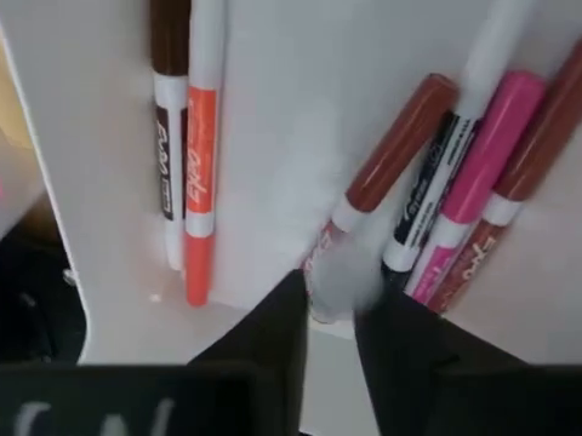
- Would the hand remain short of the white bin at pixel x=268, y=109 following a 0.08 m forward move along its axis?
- No.
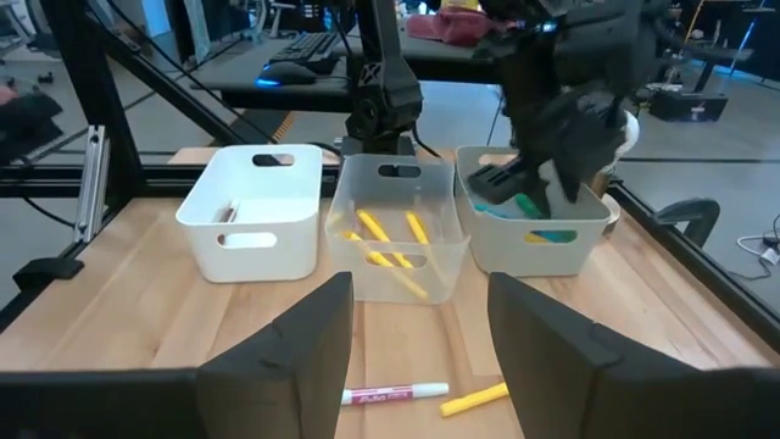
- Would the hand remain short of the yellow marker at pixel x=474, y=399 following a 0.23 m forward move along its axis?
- No.
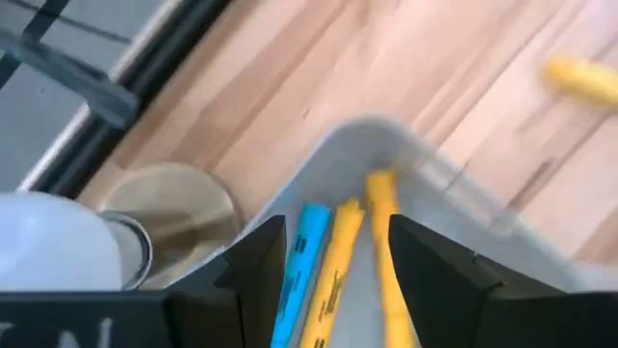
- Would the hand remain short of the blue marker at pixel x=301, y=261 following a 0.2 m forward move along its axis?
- No.
